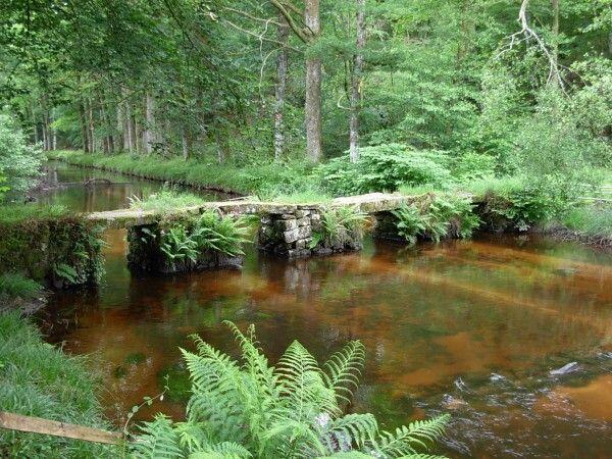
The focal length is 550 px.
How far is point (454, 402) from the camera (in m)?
5.402
